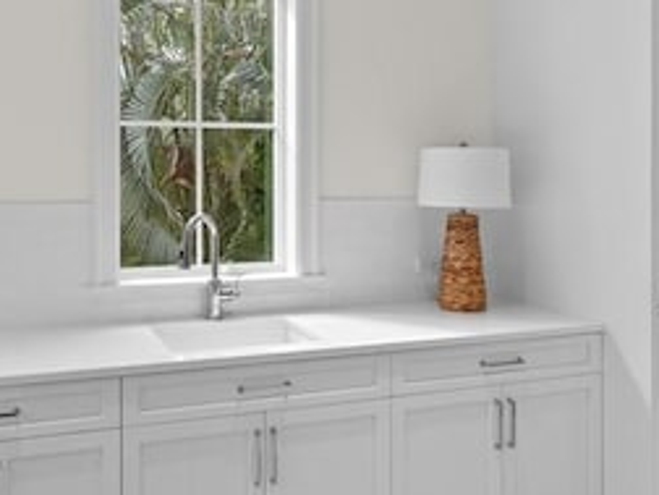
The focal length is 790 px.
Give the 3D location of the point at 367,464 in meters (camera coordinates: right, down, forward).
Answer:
(0.11, 0.70, 2.64)

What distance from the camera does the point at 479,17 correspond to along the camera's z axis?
358 cm

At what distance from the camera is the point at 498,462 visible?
2.90 metres

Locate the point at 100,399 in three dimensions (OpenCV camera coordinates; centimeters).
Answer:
(-66, 43, 219)

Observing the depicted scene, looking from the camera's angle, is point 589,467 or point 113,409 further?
point 589,467

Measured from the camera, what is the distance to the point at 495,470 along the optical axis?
2.89 m

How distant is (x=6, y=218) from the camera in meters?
2.66

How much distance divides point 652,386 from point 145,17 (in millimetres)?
2384

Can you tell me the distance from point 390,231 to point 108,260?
1.22m

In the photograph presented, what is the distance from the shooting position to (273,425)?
2463mm

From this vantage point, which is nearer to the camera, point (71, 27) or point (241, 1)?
point (71, 27)

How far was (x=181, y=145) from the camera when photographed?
127 inches

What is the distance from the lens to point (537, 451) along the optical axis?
2.98 m

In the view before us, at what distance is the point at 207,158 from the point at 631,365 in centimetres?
178

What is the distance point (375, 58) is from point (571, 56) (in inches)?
30.0

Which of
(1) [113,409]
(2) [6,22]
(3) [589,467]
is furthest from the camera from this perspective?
(3) [589,467]

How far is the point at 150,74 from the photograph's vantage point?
3256 millimetres

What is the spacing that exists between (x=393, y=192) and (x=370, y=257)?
0.30 metres

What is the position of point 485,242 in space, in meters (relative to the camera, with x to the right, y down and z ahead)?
(0.67, -0.03, 3.63)

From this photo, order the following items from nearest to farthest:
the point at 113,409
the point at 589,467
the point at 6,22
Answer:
the point at 113,409, the point at 6,22, the point at 589,467

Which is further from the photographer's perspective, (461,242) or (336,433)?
(461,242)

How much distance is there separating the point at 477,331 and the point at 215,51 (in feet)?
5.07

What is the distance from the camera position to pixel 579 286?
319 cm
